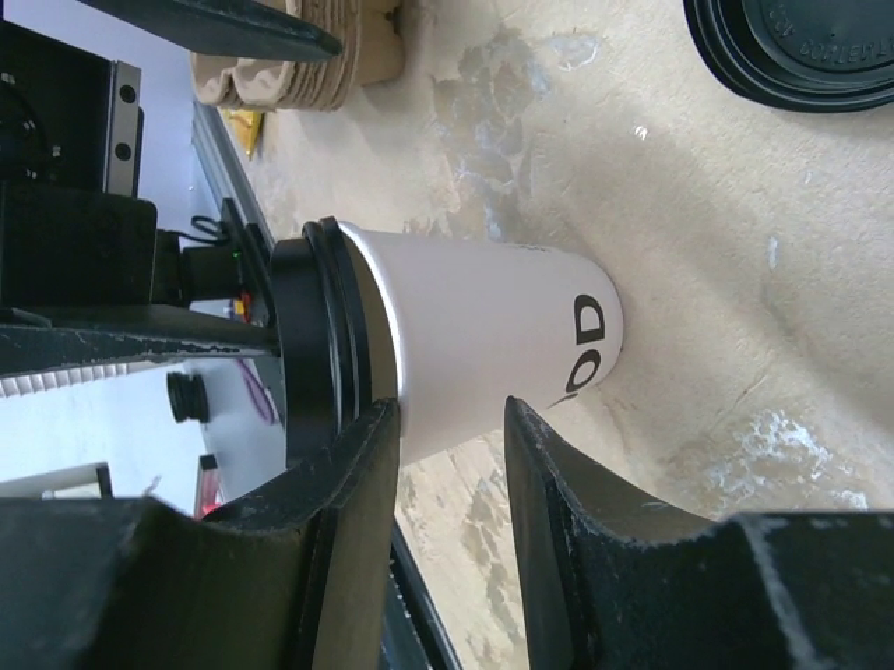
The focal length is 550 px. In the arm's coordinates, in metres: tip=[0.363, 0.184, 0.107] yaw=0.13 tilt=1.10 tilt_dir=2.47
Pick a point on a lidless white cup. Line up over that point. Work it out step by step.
Lidless white cup: pixel (492, 321)
Spot straight below the gripper: (452, 409)
Offset right in the picture ≈ -0.008 m, after correcting for the viewing angle (in raw pixels, the point is right of the landing spot)
Offset up in the picture ≈ 0.021 m
Picture right, in the arm's axes = (cos(yaw), sin(yaw)) = (cos(0.13), sin(0.13)) = (0.992, 0.130)
Picture up, in the arm's axes = (-sin(yaw), cos(yaw)) = (-0.130, 0.992)
Move = offset right × picture right + offset up × picture up = -0.008 × (0.992, 0.130) + 0.021 × (-0.130, 0.992) = (-0.011, 0.020) m
New position = tip + move = (0.363, 0.184) + (-0.011, 0.020) = (0.352, 0.204) m
Length of the move = √((-0.011)² + 0.020²) = 0.023 m
Lined up before moving (within 0.02 m)? 0.023 ≥ 0.02, so no
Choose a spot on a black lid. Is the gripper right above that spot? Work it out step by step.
Black lid: pixel (792, 55)
Spot straight below the gripper: (452, 409)
Offset right in the picture ≈ 0.040 m
Offset up in the picture ≈ 0.097 m
Picture right, in the arm's axes = (cos(yaw), sin(yaw)) = (cos(0.13), sin(0.13)) = (0.992, 0.130)
Picture up, in the arm's axes = (-sin(yaw), cos(yaw)) = (-0.130, 0.992)
Move = offset right × picture right + offset up × picture up = 0.040 × (0.992, 0.130) + 0.097 × (-0.130, 0.992) = (0.027, 0.101) m
New position = tip + move = (0.363, 0.184) + (0.027, 0.101) = (0.390, 0.285) m
Length of the move = √(0.027² + 0.101²) = 0.105 m
Lined up (within 0.02 m)? 0.105 ≥ 0.02, so no
